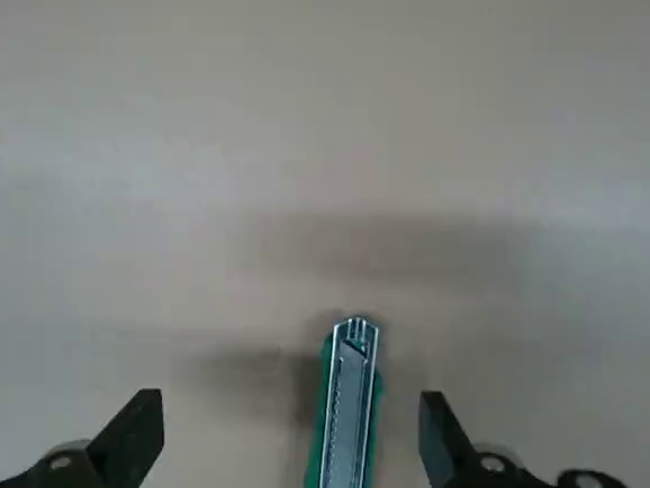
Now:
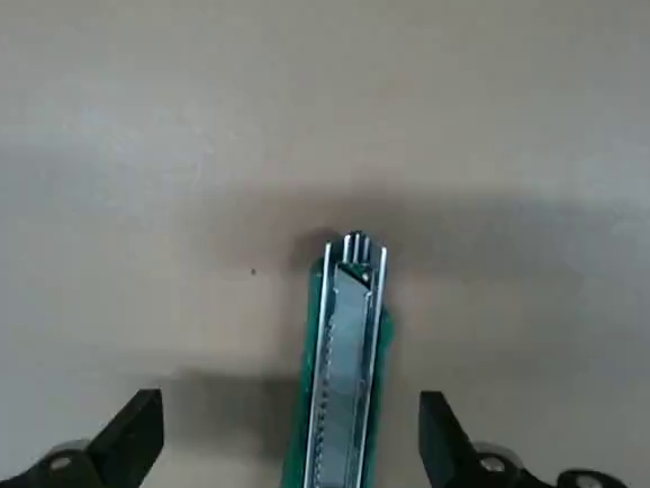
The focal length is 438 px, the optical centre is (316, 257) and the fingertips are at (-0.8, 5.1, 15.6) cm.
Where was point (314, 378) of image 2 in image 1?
[325, 425]
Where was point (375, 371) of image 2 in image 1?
[370, 421]
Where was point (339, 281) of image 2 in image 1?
[343, 352]
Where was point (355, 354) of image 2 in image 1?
[356, 405]
